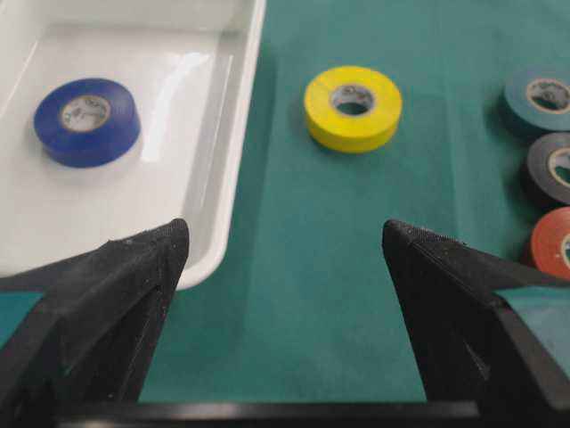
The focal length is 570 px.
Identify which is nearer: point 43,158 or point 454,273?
point 454,273

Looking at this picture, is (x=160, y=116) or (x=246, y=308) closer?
(x=246, y=308)

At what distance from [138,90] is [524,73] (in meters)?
0.314

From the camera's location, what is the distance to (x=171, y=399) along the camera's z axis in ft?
1.078

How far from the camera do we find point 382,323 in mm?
356

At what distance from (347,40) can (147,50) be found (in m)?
0.176

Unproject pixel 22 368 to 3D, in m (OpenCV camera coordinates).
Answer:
(-0.040, 0.025, 0.089)

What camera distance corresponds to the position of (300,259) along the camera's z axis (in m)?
0.381

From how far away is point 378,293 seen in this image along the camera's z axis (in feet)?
1.204

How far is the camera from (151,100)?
18.12 inches

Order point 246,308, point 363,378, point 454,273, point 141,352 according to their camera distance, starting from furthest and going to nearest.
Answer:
point 246,308 → point 363,378 → point 141,352 → point 454,273

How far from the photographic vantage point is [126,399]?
0.125 meters

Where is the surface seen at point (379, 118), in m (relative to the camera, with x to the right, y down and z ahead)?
(0.078, -0.069, 0.426)

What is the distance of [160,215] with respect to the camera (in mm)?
399

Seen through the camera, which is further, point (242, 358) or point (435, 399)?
point (242, 358)

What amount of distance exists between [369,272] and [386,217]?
1.83 inches

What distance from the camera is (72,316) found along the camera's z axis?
0.323 ft

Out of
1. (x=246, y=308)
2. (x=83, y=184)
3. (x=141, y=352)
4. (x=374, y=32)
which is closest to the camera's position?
(x=141, y=352)

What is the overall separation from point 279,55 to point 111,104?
153mm

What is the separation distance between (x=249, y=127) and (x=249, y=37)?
70 mm

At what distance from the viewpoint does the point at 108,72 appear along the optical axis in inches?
18.81

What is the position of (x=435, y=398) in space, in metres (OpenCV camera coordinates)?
(0.035, 0.041, 0.123)

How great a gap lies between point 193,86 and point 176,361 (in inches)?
9.17
